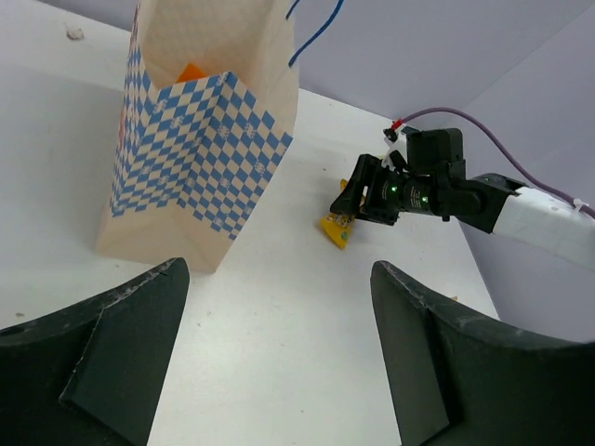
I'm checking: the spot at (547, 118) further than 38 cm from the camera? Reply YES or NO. YES
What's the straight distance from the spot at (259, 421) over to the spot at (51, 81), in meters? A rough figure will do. Around 0.54 m.
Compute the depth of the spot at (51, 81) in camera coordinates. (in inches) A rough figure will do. The depth is 20 in.
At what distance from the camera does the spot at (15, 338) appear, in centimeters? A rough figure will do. I'd estimate 7 cm.
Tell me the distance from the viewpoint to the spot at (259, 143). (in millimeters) Its depth is about 305 mm.
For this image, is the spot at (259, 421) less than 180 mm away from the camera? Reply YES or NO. NO
